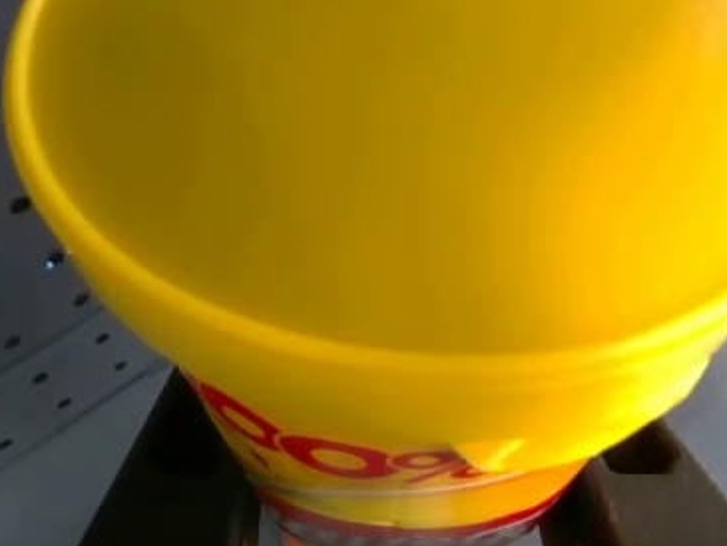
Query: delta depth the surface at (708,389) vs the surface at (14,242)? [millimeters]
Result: 65 mm.
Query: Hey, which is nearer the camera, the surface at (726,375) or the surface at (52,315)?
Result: The surface at (52,315).
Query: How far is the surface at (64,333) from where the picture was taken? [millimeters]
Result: 238 mm.
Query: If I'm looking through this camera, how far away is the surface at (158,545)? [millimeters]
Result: 66 mm.
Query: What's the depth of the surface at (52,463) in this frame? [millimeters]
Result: 255 mm.
